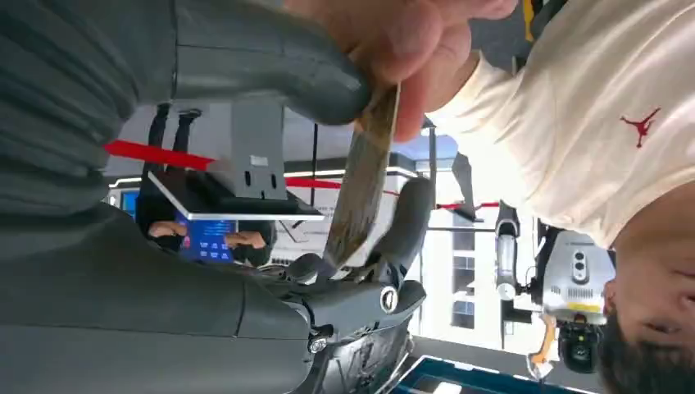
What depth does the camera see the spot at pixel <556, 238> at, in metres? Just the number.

1.5

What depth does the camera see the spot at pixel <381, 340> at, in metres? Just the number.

3.3

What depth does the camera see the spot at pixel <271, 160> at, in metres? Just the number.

1.2

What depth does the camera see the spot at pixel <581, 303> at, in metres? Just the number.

1.5

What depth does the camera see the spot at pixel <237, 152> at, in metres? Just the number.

1.1

